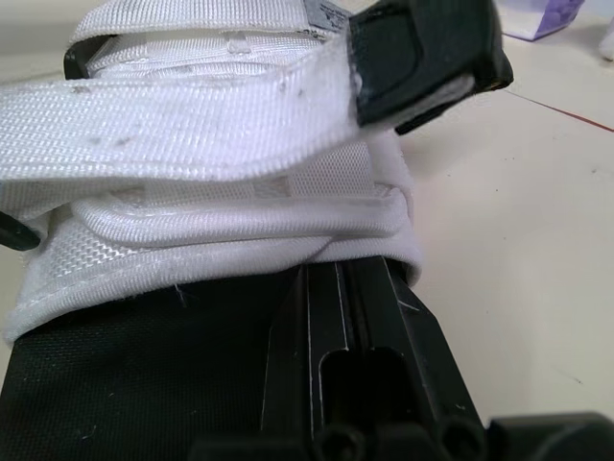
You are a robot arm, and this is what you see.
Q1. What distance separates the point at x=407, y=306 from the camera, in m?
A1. 0.068 m.

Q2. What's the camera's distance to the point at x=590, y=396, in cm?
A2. 10.8 cm.

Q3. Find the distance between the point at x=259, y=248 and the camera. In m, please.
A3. 0.070 m.

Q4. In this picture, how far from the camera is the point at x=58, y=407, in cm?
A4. 7.4 cm.

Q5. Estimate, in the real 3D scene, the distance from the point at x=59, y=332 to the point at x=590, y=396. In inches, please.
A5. 5.5 in.

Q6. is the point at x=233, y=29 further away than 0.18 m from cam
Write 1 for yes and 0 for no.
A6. 0

